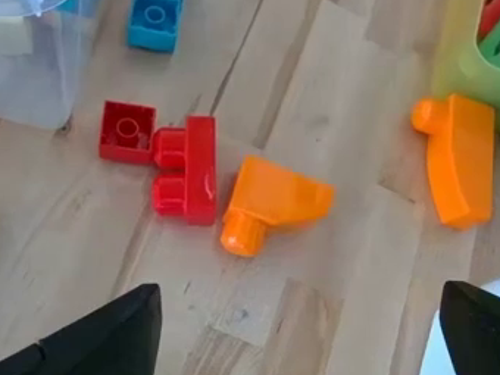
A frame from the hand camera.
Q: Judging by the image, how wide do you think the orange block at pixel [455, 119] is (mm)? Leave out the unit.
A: 47
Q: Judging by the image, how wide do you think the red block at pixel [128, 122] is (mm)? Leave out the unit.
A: 31
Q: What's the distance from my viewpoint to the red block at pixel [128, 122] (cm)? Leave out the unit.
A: 29.8
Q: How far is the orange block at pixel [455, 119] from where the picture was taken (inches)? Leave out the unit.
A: 14.0
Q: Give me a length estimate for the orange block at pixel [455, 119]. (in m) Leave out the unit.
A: 0.100
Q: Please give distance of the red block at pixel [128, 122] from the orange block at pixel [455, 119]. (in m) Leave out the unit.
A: 0.236
